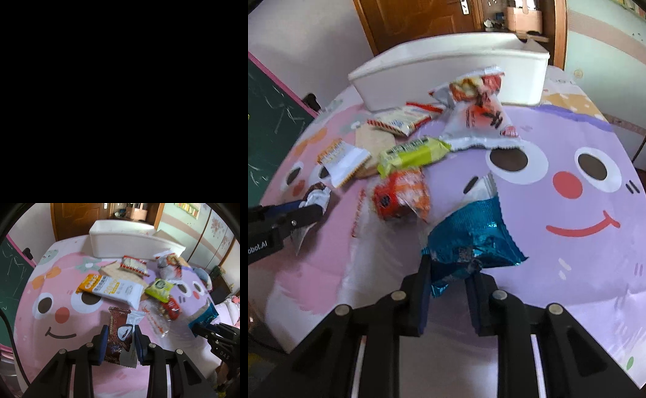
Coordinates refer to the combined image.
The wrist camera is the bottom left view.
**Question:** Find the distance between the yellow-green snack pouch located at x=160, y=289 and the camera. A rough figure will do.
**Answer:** 17 cm from the camera.

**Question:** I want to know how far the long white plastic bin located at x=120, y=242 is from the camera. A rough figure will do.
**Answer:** About 20 cm.

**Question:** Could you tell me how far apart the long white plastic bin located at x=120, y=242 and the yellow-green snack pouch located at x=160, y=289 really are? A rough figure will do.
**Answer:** The distance is about 16 cm.

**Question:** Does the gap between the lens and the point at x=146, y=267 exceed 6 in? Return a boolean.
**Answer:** True

